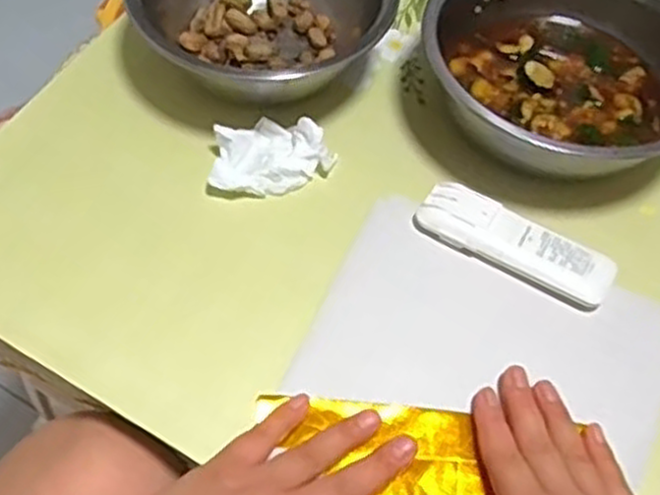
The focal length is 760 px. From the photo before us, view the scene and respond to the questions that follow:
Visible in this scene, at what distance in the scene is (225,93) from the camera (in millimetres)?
534

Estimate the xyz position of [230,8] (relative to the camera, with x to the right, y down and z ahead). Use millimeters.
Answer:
(-80, -193, 610)

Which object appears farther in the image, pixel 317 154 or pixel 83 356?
pixel 317 154

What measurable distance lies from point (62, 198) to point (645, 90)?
1.417ft

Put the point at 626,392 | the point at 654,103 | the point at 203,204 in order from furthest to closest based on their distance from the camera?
the point at 654,103 > the point at 203,204 > the point at 626,392

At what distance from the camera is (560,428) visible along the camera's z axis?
0.429m

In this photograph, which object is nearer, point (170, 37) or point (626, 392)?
point (626, 392)

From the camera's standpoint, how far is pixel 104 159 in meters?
0.538

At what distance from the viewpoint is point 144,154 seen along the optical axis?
543mm

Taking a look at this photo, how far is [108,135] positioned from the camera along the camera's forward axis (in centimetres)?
54.6

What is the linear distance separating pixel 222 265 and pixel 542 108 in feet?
0.846

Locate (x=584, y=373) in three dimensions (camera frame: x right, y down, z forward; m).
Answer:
(0.154, 0.077, 0.475)

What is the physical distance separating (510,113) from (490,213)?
3.68 inches

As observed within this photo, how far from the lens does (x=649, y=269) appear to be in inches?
20.91

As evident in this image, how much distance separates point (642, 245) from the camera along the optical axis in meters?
0.540

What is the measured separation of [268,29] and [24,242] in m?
0.262

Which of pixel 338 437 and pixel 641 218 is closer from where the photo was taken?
pixel 338 437

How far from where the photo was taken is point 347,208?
0.528m

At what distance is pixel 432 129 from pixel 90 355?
298 mm

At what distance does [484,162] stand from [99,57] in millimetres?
299

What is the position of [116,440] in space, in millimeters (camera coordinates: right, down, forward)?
(-130, 118, 452)

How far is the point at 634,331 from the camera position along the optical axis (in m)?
0.484

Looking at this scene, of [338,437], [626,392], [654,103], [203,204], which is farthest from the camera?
[654,103]
